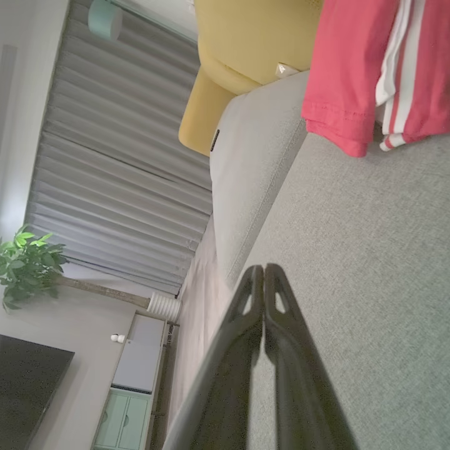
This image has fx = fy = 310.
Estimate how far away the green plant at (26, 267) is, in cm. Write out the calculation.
Real size ≈ 75.2 cm
Endpoints: (15, 309), (35, 237)
Size in the image = √((35 - 15)² + (309 - 237)²) = 75 px
Distance = focal length × real size / size in the image = 310 × 75.2 / 75 = 310.8 cm
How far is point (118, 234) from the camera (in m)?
3.94
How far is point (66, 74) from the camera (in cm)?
320.3
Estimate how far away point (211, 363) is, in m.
0.07
